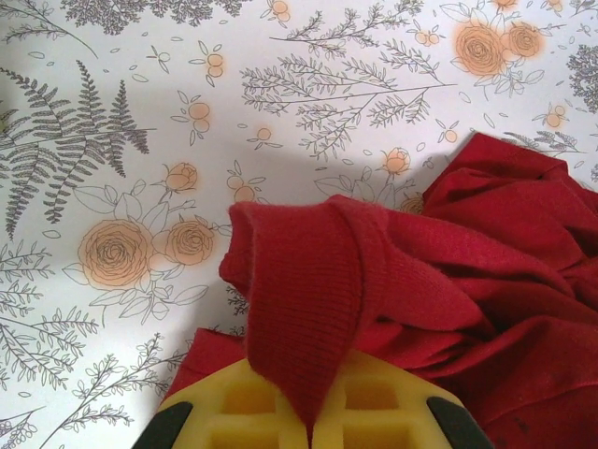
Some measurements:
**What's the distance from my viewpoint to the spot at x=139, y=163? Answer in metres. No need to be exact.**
Around 0.22 metres.

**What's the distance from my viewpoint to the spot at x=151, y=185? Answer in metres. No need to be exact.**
Around 0.22 metres.

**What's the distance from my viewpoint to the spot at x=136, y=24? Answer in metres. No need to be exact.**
Around 0.23 metres.

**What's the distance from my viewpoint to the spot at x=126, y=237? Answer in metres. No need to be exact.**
Around 0.21 metres.

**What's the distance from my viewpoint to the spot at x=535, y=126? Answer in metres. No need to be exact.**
Around 0.27 metres.

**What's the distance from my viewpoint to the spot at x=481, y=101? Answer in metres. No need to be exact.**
Around 0.27 metres.

